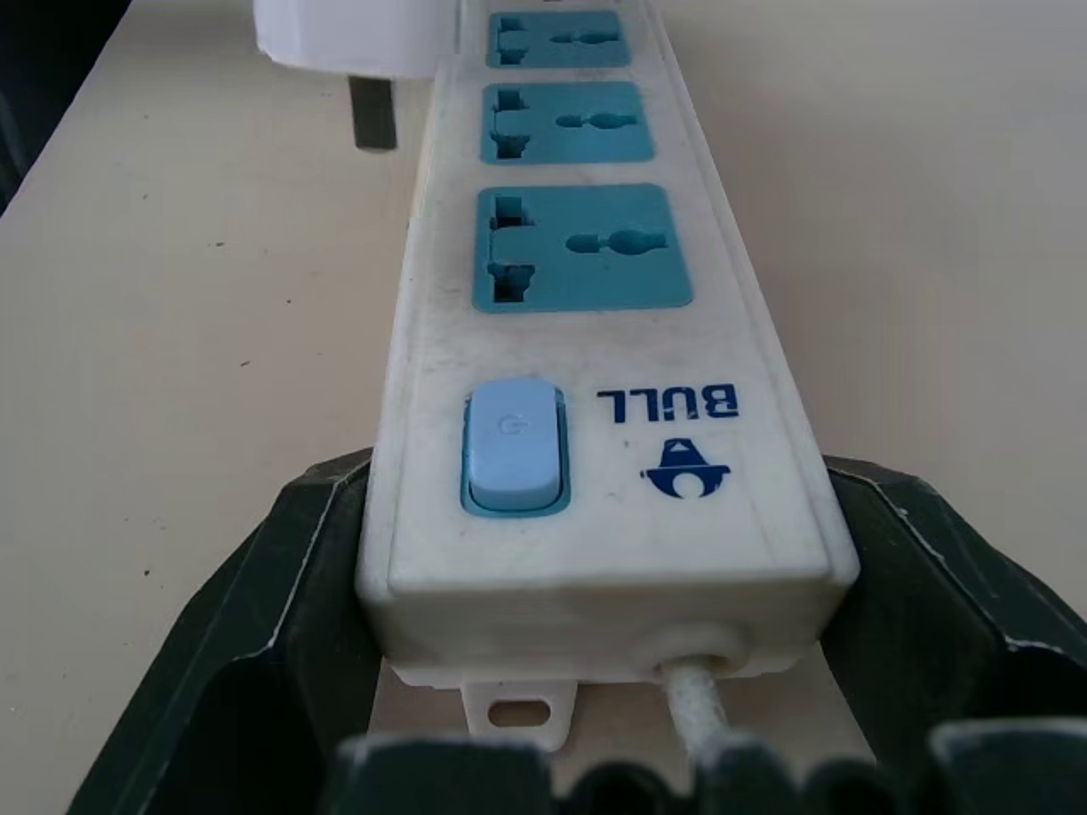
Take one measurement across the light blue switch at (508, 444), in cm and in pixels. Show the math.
Physical span ≈ 1.0 cm
Endpoints: (467, 444), (559, 444)
Span in the image = 559 - 467 = 92 px
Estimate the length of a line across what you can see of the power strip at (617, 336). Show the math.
Physical span ≈ 5.5 cm
Endpoints: (380, 422), (756, 286)
Span in the image = sqrt((756 - 380)^2 + (422 - 286)^2) = 400 px
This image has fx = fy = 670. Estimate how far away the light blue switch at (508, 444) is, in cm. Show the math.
Depth = focal length * physical span / span in the image = 670 * 1.0 / 92 = 7.3 cm
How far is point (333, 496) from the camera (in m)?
0.07
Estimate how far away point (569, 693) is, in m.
0.09
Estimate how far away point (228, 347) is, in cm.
13.7
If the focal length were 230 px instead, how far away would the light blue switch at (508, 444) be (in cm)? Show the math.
Depth = focal length * physical span / span in the image = 230 * 1.0 / 92 = 2.5 cm
